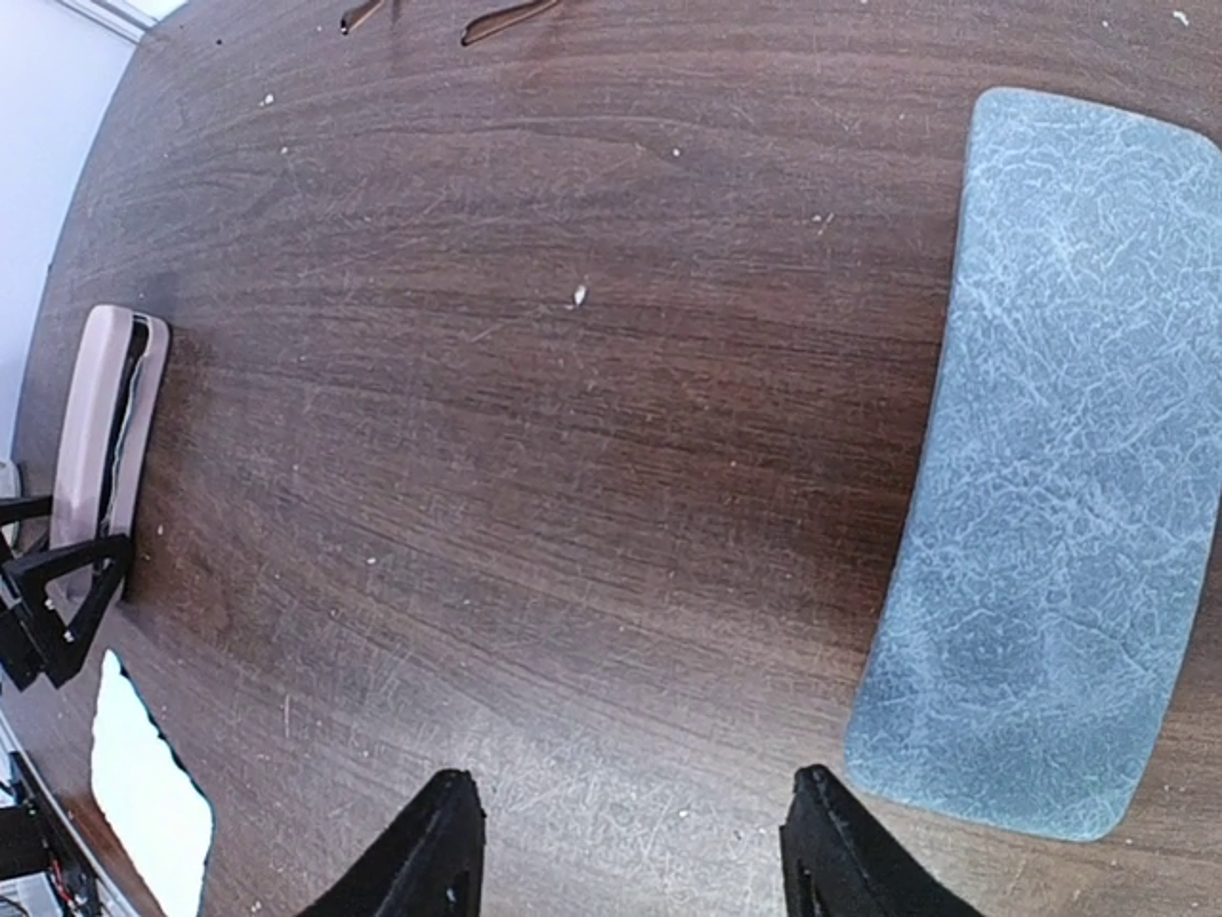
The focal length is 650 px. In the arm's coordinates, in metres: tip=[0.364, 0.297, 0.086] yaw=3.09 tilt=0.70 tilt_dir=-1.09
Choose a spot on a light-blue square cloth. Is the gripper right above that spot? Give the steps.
Light-blue square cloth: at (1045, 593)
Where the gripper would land: (740, 708)
Gap right in the picture ≈ 0.071 m
Gap up in the picture ≈ 0.029 m
Picture right, in the arm's axes = (cos(yaw), sin(yaw)) = (cos(3.09), sin(3.09)) = (-0.999, 0.052)
Picture up, in the arm's axes = (-sin(yaw), cos(yaw)) = (-0.052, -0.999)
Move = gap right × picture right + gap up × picture up = 0.071 × (-0.999, 0.052) + 0.029 × (-0.052, -0.999) = (-0.072, -0.025) m
Target = tip + move = (0.364, 0.297) + (-0.072, -0.025) = (0.292, 0.272) m
Distance to move = √((-0.072)² + (-0.025)²) = 0.076 m
Lined up (within 0.02 m)? 0.076 ≥ 0.02, so no
